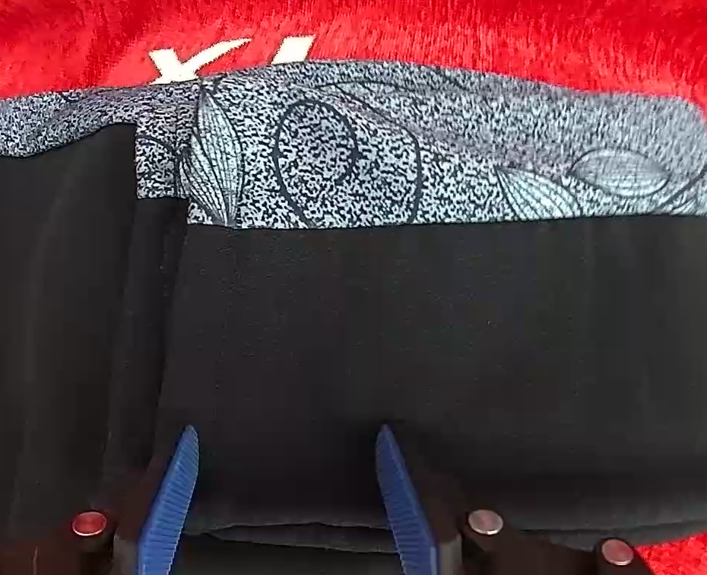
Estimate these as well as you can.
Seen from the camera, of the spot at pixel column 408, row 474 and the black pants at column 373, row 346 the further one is the black pants at column 373, row 346.
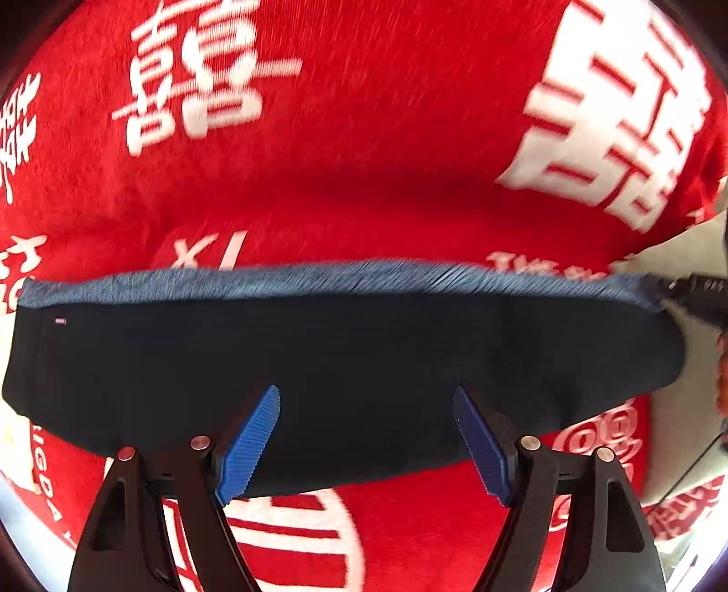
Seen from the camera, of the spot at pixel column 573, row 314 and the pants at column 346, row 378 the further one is the spot at pixel column 573, row 314.
